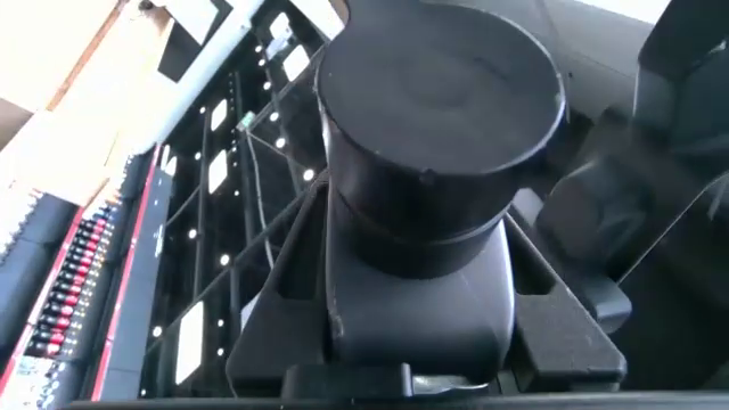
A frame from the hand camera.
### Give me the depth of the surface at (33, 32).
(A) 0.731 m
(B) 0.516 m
(A)

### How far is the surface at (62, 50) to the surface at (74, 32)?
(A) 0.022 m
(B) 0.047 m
(B)

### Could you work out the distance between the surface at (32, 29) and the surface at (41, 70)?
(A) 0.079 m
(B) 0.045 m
(A)

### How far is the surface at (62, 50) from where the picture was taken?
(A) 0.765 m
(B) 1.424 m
(A)

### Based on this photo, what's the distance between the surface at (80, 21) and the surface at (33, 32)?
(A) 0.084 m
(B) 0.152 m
(A)

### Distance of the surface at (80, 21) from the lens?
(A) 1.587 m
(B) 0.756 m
(B)

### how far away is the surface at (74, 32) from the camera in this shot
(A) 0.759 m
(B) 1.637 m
(A)

